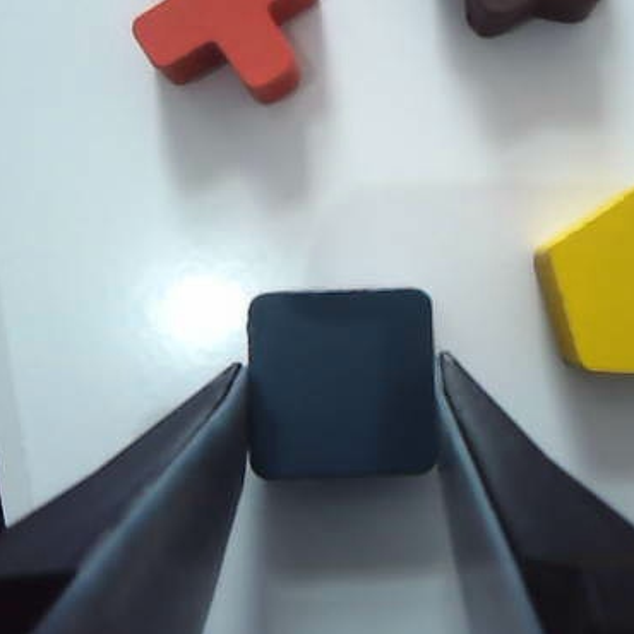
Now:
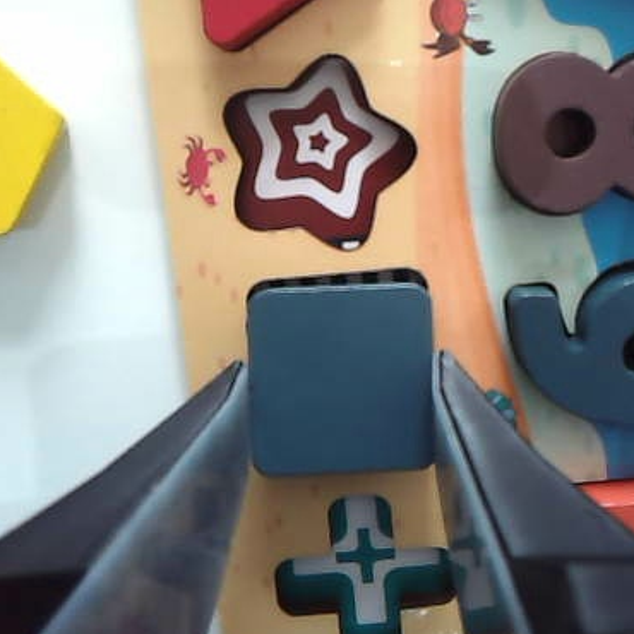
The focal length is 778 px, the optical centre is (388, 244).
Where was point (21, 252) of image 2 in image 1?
out of view
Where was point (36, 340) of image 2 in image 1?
out of view
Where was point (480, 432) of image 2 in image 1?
on the gripper
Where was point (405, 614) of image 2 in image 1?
out of view
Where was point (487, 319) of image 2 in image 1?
out of view
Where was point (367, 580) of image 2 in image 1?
out of view
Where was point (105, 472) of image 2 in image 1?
on the gripper
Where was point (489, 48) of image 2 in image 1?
out of view
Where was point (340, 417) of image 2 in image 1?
out of view
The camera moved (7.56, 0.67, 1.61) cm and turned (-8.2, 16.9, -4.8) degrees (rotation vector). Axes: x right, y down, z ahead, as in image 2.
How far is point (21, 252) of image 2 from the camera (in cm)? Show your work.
Same point in image 1: out of view, so can't triangulate
Depth by eye ≈ 14.1 cm
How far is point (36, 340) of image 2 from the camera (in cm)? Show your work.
Same point in image 1: out of view, so can't triangulate
Depth by eye ≈ 14.3 cm
